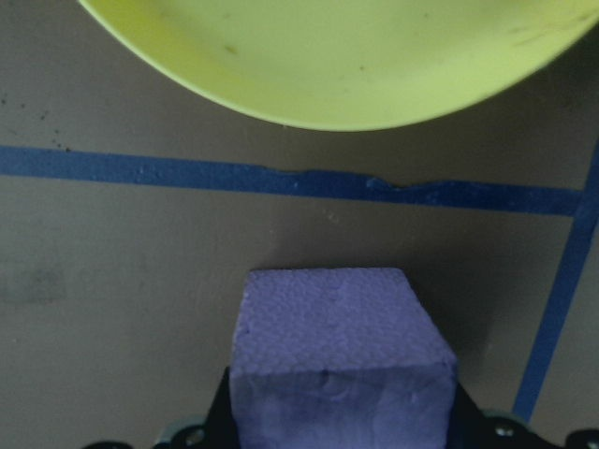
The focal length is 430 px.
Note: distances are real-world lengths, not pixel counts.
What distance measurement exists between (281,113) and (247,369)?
0.07 m

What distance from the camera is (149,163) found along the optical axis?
0.15 metres

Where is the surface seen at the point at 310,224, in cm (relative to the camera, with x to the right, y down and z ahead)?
(0.3, 0.0, 16.3)

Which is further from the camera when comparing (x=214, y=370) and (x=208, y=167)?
(x=214, y=370)

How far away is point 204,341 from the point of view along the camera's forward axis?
0.586 feet

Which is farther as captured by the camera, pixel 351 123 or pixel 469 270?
pixel 469 270

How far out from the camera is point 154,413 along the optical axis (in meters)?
0.19

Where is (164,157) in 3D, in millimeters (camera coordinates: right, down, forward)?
(-49, -23, 152)

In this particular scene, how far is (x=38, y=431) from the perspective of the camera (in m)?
0.19

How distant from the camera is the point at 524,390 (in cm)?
19.3

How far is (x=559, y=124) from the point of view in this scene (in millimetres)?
153

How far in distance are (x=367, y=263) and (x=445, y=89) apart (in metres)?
0.07

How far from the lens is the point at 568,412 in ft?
0.65

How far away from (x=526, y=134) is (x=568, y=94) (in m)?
0.02

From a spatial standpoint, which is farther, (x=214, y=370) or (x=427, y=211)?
(x=214, y=370)

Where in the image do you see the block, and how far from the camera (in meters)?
[342, 359], 0.113 meters

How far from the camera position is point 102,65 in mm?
141

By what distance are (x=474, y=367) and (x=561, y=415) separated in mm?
53
